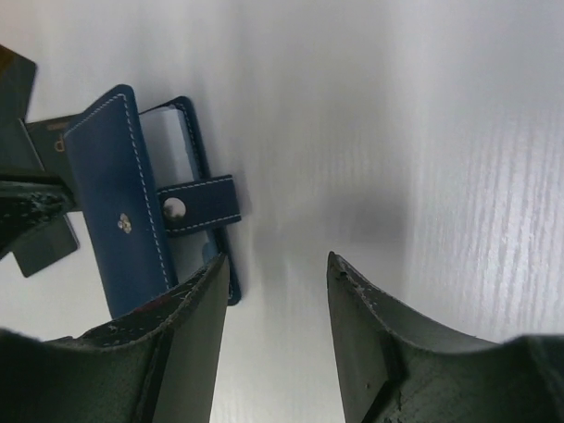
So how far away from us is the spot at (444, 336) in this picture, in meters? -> 0.070 m
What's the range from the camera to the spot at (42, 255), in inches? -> 8.7 in
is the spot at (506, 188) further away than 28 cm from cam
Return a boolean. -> false
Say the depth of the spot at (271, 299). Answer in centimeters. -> 17.4 cm
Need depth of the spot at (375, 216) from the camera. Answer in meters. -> 0.152 m
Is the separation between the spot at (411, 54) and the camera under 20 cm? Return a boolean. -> true
